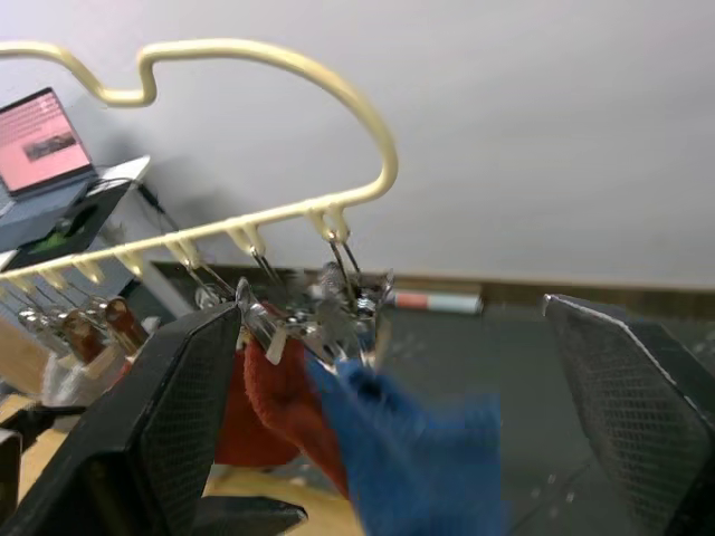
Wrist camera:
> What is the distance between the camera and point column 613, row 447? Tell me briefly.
Point column 613, row 447 has a depth from the camera of 7.7 cm.
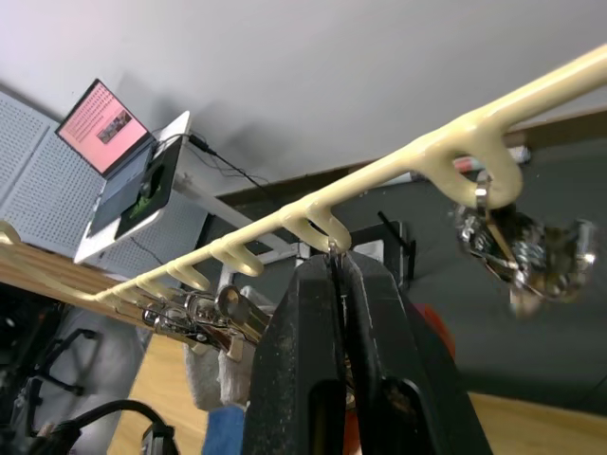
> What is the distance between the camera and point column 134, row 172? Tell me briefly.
Point column 134, row 172 has a depth from the camera of 119.5 cm.
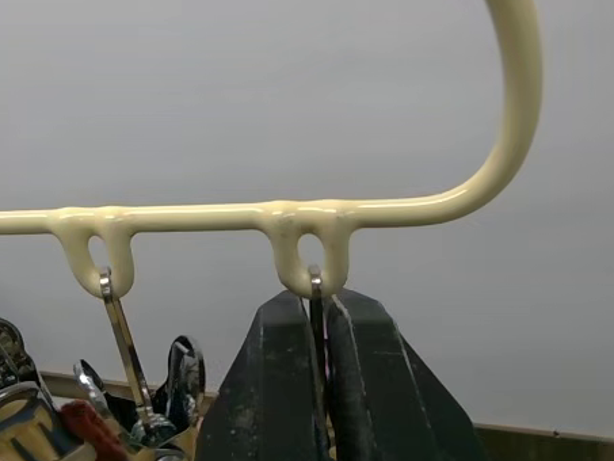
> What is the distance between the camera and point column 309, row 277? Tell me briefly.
Point column 309, row 277 has a depth from the camera of 9.8 cm.
